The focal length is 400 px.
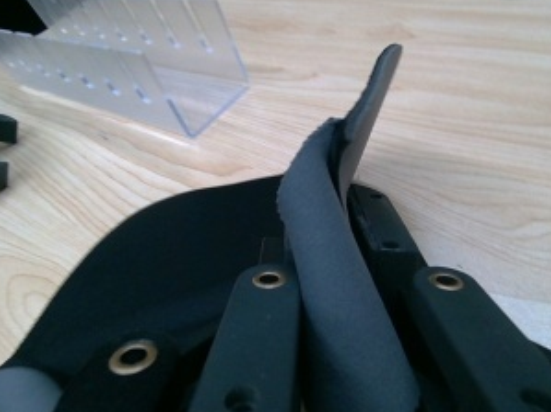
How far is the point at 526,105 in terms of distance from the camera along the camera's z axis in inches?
8.21

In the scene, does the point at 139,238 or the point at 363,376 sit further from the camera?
the point at 139,238

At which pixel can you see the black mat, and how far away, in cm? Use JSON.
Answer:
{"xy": [168, 260], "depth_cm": 20.0}

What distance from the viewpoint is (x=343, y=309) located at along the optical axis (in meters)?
0.068

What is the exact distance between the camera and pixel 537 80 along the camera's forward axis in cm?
21.9

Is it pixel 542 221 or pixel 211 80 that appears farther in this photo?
pixel 211 80

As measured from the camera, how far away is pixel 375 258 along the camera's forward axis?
0.273 feet

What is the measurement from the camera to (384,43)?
29.3 cm

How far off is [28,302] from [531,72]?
0.314 m

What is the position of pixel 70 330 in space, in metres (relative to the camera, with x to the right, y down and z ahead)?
(-0.089, 0.055, 0.182)

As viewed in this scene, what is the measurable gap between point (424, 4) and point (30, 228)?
0.334m

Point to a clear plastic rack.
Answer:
(124, 67)

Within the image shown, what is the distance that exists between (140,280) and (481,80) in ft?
0.729

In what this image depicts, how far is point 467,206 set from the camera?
18.0 centimetres

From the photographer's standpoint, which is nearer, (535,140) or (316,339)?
(316,339)

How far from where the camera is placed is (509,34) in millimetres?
256

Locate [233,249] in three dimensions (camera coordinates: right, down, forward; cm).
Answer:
(-2.0, 2.1, 19.7)

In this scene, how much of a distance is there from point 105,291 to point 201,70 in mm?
200

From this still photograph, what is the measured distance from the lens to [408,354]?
71 mm
